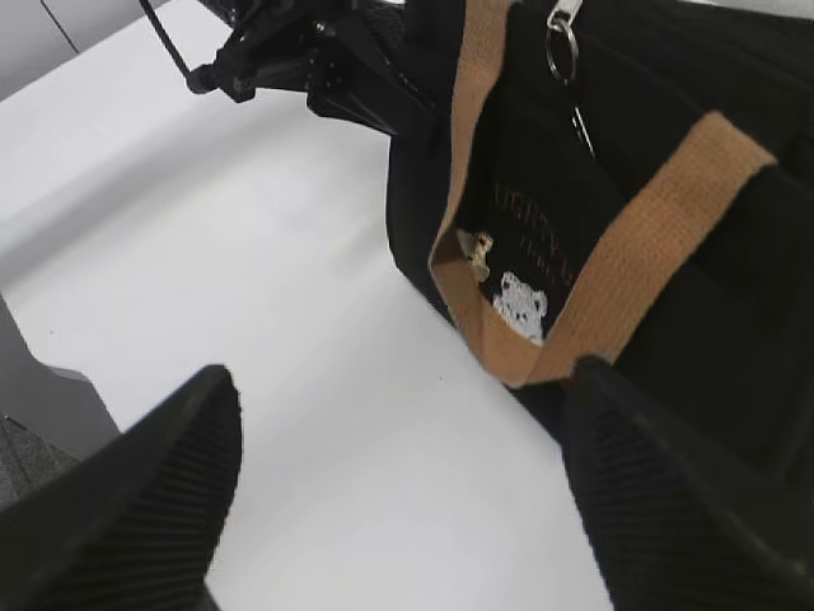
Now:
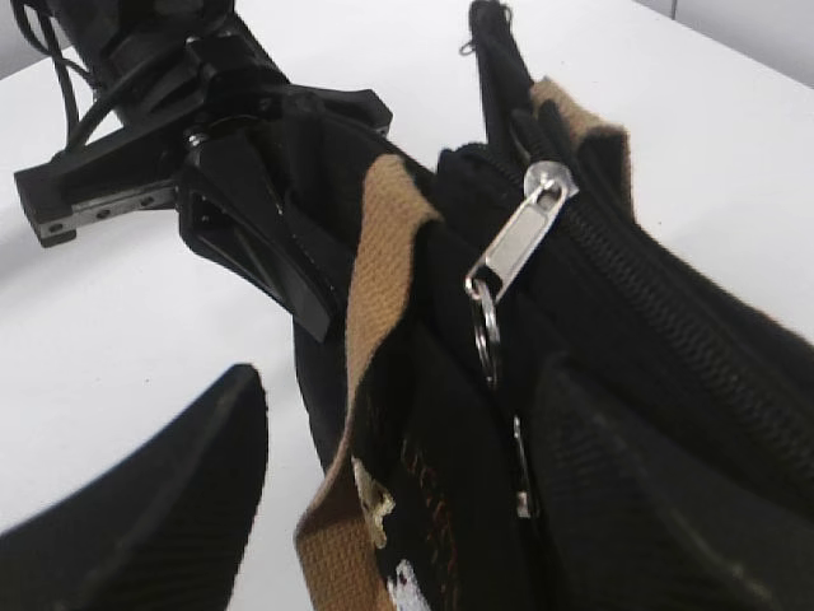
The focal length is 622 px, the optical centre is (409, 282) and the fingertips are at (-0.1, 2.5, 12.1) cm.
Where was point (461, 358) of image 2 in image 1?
[539, 91]
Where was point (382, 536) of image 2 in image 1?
[484, 270]
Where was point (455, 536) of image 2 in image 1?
[554, 226]
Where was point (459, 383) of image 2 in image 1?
[539, 115]
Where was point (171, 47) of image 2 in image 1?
out of view
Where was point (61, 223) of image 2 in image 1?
[250, 81]
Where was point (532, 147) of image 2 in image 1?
out of view
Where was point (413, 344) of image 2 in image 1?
[502, 106]
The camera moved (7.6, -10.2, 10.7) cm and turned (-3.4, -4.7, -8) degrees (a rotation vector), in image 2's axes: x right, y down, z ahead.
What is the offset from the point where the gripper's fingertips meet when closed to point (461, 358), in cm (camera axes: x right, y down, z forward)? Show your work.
Match in image 1: (539, 91)
Lens distortion: small
With the camera's turn undone = (539, 91) rotated by (3.4, 4.7, 8) degrees = (626, 70)
Parallax in y = 70 - 358 = -288 px
Pixels from centre = 70 - 282 = -212 px
Depth = (focal length × move down - pixels from centre × move ahead) / parallax = (622 × (-10.2) - (-212) × 10.7) / (-288) = (-6344.4 - (-2268.4)) / (-288) = -4076 / (-288) = 14.2 cm
Right of the camera = (x - centre x) × depth / focal length = (461 - 409) × 14.2 / 622 = 1.2 cm
Down from the camera = (y - centre y) × depth / focal length = (358 - 282) × 14.2 / 622 = 1.7 cm
From the fingertips = (right, down, depth) - fingertips = (1.2, 1.7, 14.2) - (-0.1, 2.5, 12.1) = (1.3, -0.8, 2.1) cm
Would the fingertips close on that exact spot? no
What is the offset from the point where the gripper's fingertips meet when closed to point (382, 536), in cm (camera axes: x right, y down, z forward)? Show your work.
Match in image 1: (484, 270)
Lens distortion: small
With the camera's turn undone = (484, 270) rotated by (3.4, 4.7, 8) degrees = (540, 247)
Parallax in y = 247 - 536 = -289 px
Pixels from centre = 247 - 282 = -35 px
Depth = (focal length × move down - pixels from centre × move ahead) / parallax = (622 × (-10.2) - (-35) × 10.7) / (-289) = (-6344.4 - (-374.5)) / (-289) = -5969.9 / (-289) = 20.7 cm
Right of the camera = (x - centre x) × depth / focal length = (382 - 409) × 20.7 / 622 = -0.9 cm
Down from the camera = (y - centre y) × depth / focal length = (536 - 282) × 20.7 / 622 = 8.5 cm
From the fingertips = (right, down, depth) - fingertips = (-0.9, 8.5, 20.7) - (-0.1, 2.5, 12.1) = (-0.8, 6.0, 8.6) cm
Would the fingertips close on that exact spot? no
